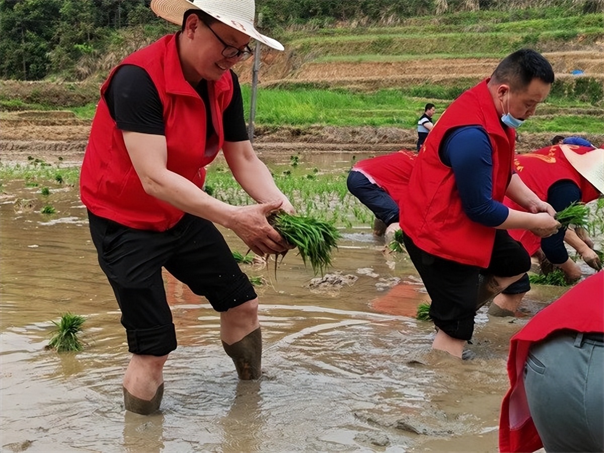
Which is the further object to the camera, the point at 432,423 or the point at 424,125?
the point at 424,125

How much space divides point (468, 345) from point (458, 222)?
39.4 inches

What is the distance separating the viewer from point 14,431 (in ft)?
10.8

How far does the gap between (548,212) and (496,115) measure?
0.82 m

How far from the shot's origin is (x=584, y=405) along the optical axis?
5.73 feet

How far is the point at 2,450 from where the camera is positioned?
311cm

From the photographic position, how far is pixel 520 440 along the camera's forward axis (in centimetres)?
206

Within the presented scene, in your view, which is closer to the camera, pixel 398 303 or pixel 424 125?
pixel 398 303

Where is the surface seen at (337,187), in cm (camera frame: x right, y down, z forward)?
(50, -55, 1101)

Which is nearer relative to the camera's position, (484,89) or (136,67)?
(136,67)

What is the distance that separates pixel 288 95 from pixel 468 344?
21.8m

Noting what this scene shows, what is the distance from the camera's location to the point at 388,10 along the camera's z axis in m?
38.4

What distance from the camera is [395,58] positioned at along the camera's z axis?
1284 inches

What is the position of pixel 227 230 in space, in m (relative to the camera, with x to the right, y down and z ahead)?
(-0.77, 0.04, 8.14)

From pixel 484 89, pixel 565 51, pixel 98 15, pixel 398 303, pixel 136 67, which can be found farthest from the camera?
pixel 98 15

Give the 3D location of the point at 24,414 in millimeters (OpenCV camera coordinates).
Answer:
(-1225, 834, 3477)

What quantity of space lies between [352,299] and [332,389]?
1880 millimetres

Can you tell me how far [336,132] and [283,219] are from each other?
1777 centimetres

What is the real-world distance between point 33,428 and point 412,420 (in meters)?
1.61

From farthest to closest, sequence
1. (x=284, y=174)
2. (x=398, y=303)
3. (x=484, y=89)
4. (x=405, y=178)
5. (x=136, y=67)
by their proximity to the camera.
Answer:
1. (x=284, y=174)
2. (x=405, y=178)
3. (x=398, y=303)
4. (x=484, y=89)
5. (x=136, y=67)

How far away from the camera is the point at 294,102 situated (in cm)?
2512

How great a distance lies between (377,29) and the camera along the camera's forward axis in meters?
36.9

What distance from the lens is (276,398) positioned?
3715 mm
